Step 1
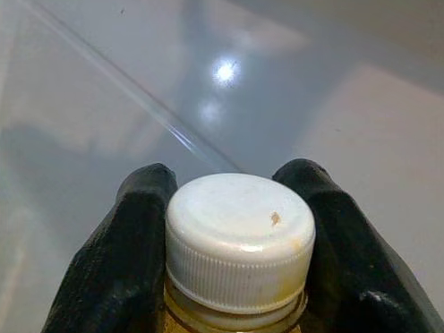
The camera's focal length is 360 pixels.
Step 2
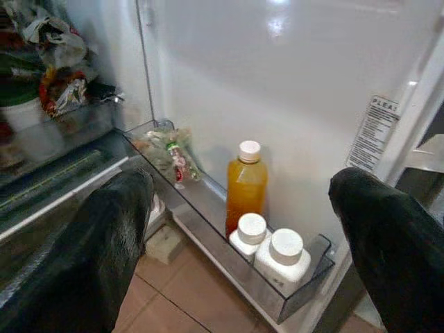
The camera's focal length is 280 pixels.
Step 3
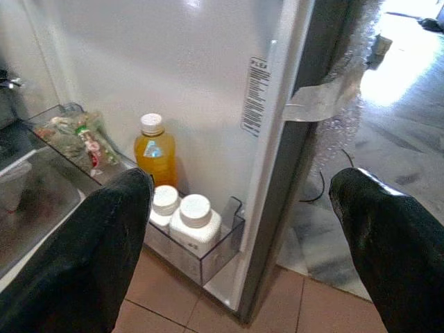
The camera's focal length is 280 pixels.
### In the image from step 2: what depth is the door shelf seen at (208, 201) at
around 54.5 cm

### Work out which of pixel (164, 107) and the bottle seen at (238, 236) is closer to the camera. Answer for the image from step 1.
the bottle seen at (238, 236)

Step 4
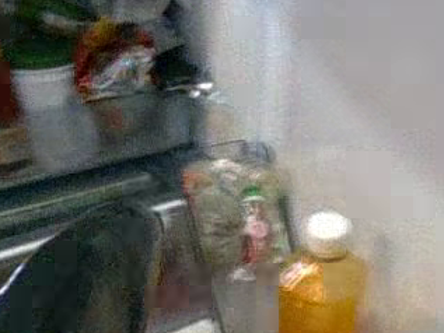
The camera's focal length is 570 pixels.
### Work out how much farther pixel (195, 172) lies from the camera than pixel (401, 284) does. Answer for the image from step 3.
around 41.4 cm

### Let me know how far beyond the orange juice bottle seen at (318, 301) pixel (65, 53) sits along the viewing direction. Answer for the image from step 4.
around 40.7 cm

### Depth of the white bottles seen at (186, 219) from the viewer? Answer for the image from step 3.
around 37.2 cm

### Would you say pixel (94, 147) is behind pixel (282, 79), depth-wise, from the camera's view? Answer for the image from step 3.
yes

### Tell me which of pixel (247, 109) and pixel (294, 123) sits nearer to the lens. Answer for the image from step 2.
pixel (294, 123)

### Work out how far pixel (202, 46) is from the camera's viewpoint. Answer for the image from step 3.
around 34.8 cm

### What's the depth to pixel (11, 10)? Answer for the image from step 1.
around 36.0 cm

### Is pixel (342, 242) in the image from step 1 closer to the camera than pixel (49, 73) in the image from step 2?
yes

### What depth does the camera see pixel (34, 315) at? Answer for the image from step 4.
around 6.6 cm

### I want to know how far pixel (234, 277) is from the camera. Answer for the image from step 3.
around 55.7 cm

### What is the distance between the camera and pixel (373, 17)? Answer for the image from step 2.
around 25.5 cm

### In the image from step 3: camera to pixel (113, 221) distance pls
around 6.7 cm

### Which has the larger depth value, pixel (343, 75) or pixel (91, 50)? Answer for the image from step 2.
pixel (91, 50)

